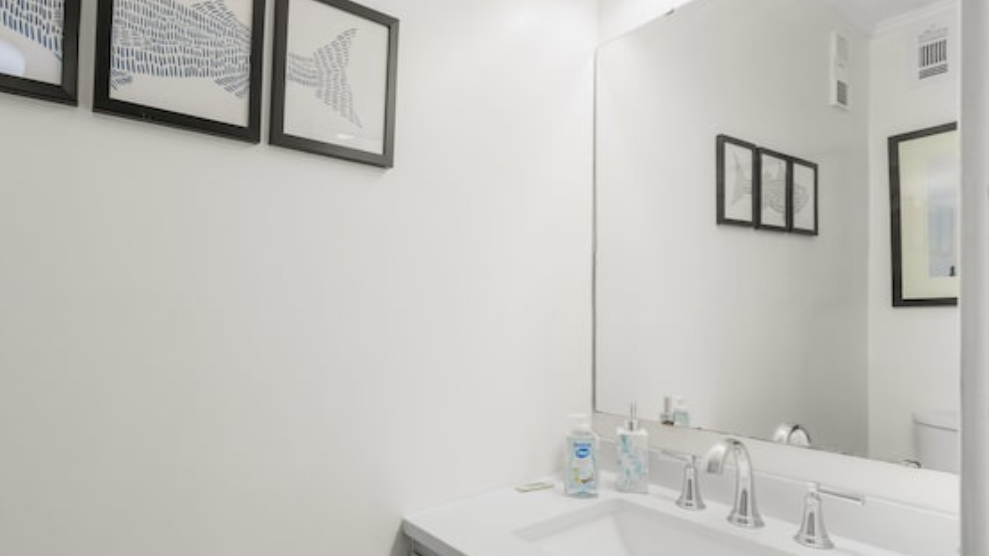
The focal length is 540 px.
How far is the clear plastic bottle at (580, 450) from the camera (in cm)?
125.5
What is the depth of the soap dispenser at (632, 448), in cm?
127.2
